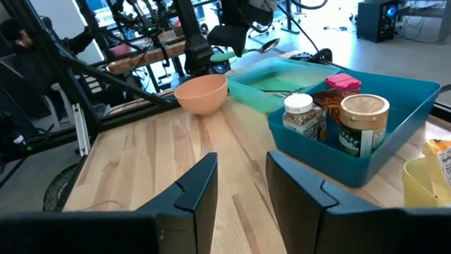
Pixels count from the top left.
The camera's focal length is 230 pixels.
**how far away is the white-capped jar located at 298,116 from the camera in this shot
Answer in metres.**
0.364 metres.

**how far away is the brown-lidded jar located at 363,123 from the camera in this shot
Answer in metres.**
0.299 metres.

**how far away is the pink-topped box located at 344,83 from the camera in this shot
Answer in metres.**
0.432 metres.

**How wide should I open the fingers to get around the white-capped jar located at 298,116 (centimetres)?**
5.1 centimetres.

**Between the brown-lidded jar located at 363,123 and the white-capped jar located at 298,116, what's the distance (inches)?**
3.7 inches.

